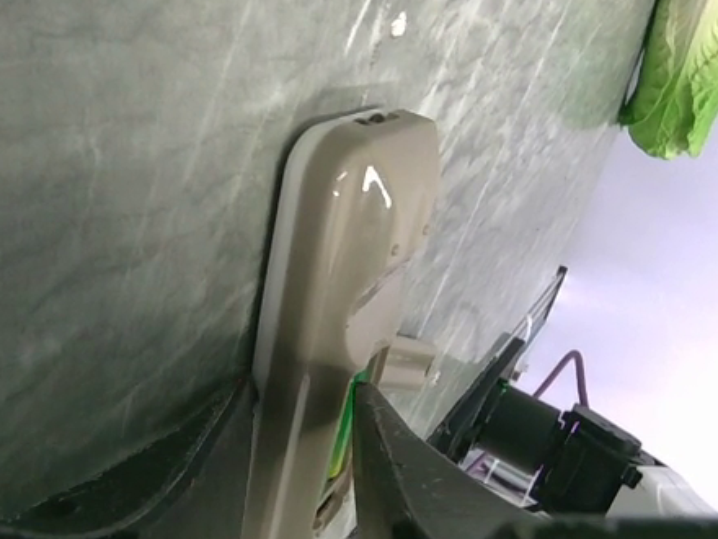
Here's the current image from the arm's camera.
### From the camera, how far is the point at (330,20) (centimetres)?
12.4 cm

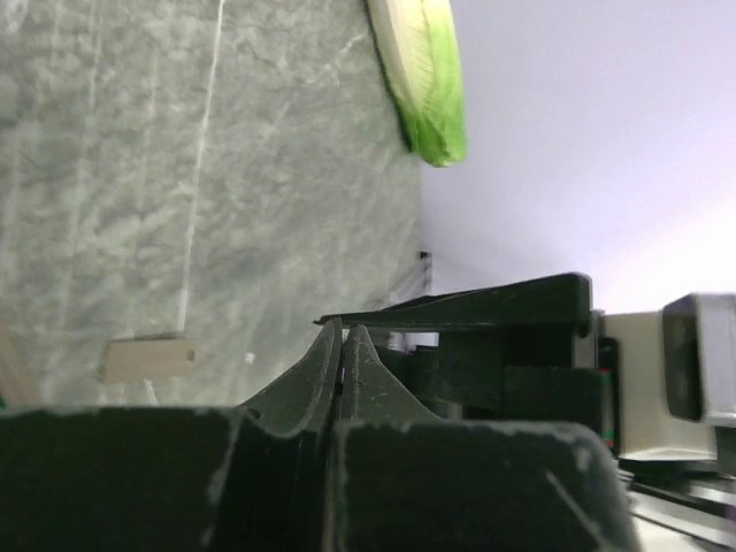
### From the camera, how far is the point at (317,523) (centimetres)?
7.0 cm

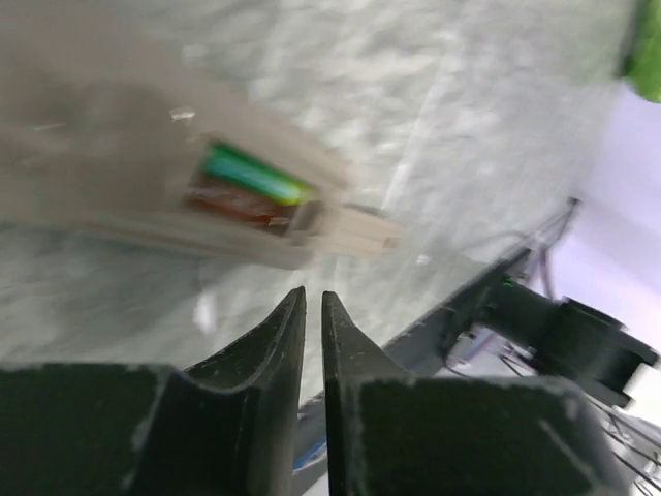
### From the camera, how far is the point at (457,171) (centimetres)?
27.1 cm

